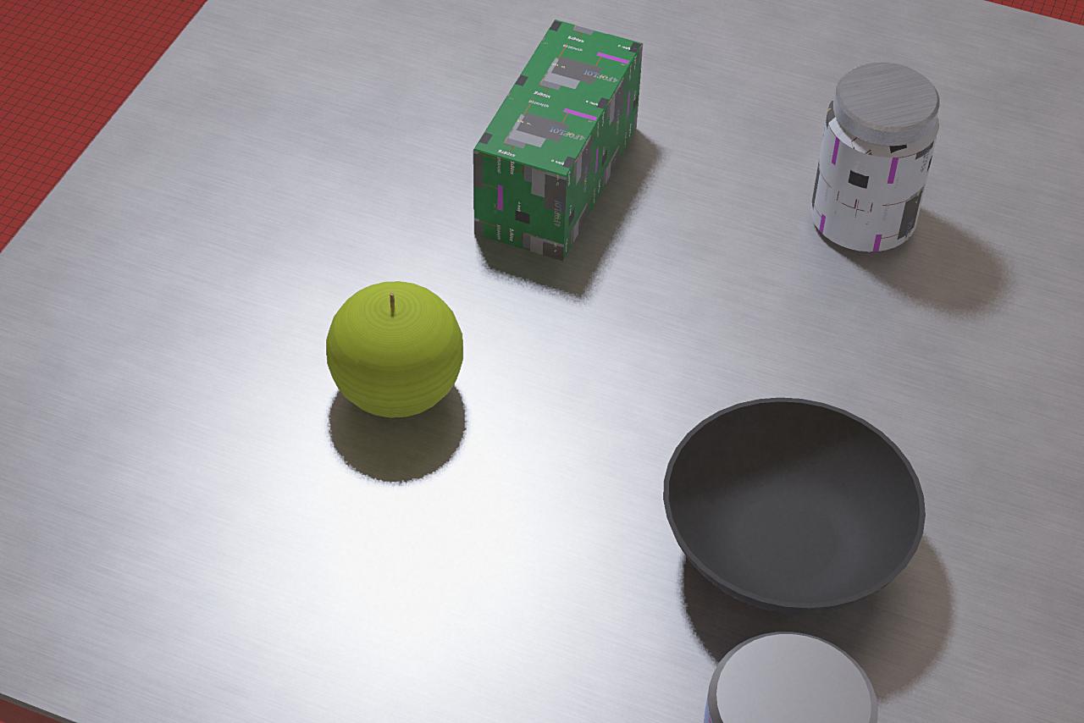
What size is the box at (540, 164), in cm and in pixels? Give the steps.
True size ≈ 15.2 cm
Opposite edges: (499, 240), (612, 35)
Size in pixels = √((612 - 499)² + (240 - 35)²) = 234 px
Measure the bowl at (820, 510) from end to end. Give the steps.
True size ≈ 14.0 cm
Opposite edges: (664, 480), (922, 531)
Size in pixels = √((922 - 664)² + (531 - 480)²) = 263 px
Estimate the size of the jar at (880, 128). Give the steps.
True size ≈ 11.8 cm
Opposite edges: (853, 249), (896, 63)
Size in pixels = √((896 - 853)² + (249 - 63)²) = 191 px
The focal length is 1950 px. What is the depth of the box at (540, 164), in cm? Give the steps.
Depth = focal length · true size / size in pixels = 1950 · 15.2 / 234 = 126.7 cm
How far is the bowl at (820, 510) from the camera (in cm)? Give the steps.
Depth = focal length · true size / size in pixels = 1950 · 14.0 / 263 = 103.8 cm
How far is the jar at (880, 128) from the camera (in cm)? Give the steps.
Depth = focal length · true size / size in pixels = 1950 · 11.8 / 191 = 120.5 cm
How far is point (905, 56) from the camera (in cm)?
134.8
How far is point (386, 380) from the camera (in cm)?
107.9
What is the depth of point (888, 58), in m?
1.346
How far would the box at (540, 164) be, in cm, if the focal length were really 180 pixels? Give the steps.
Depth = focal length · true size / size in pixels = 180 · 15.2 / 234 = 11.7 cm
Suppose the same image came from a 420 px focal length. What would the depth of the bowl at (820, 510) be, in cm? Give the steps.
Depth = focal length · true size / size in pixels = 420 · 14.0 / 263 = 22.4 cm
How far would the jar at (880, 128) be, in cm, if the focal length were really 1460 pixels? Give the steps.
Depth = focal length · true size / size in pixels = 1460 · 11.8 / 191 = 90.2 cm
